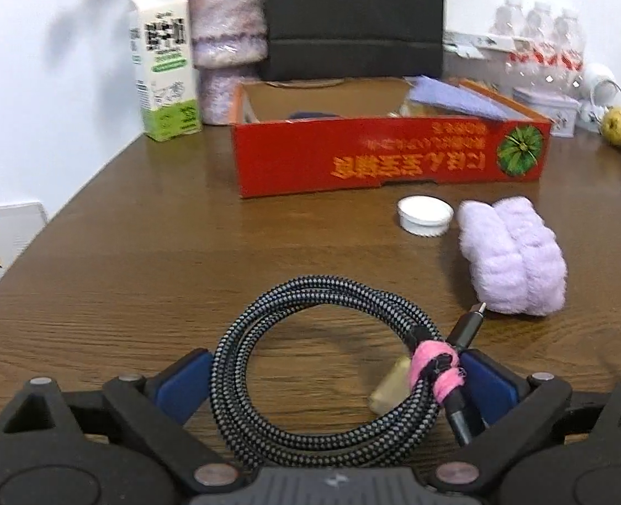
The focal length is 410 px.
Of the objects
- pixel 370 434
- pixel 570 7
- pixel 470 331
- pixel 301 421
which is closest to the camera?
pixel 370 434

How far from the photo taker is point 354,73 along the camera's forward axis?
21.93 inches

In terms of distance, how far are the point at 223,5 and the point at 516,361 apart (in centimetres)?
55.1

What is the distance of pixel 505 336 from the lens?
21.4 centimetres

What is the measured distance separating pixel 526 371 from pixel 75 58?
0.837 metres

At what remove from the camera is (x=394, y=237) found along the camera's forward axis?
31.1 centimetres

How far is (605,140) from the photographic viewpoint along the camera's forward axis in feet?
1.867

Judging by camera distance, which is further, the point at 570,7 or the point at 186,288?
the point at 570,7

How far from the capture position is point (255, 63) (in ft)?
1.847

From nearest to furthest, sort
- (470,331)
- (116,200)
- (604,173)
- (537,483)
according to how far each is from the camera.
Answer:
(537,483) < (470,331) < (116,200) < (604,173)

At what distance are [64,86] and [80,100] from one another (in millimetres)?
51

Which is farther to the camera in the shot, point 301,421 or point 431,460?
point 301,421

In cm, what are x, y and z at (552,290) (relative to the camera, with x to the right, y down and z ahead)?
(13.5, 2.1, 20.2)

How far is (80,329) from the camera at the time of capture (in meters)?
0.234

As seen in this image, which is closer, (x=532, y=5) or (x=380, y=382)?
(x=380, y=382)

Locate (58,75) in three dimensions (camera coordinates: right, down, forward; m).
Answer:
(-0.502, -0.343, 0.646)

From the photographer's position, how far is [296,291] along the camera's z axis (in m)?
0.170

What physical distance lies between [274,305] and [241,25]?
49.3cm

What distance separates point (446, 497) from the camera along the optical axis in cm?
5.3

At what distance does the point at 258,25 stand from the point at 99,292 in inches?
17.62

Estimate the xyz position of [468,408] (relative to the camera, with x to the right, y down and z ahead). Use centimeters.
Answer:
(4.9, 4.9, 11.6)

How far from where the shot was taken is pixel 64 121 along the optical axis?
0.698 metres

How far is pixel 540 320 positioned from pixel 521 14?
607mm
